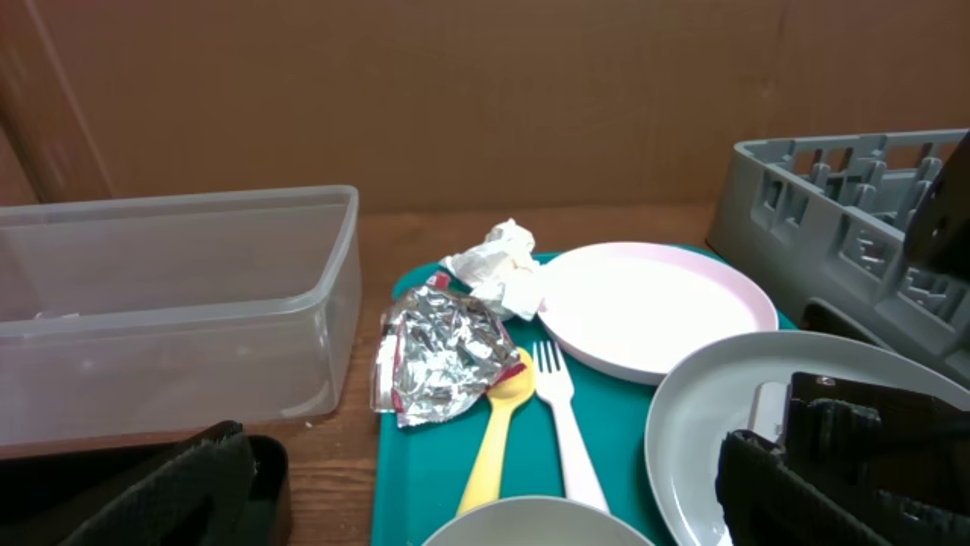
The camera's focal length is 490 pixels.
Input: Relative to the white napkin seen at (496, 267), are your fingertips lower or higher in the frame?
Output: Lower.
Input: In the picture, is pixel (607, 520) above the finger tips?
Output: No.
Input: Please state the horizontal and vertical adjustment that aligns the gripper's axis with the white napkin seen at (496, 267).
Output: 0.7 cm to the right; 9.0 cm down.
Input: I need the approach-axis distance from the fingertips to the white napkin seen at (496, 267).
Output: Approx. 27.3 cm.
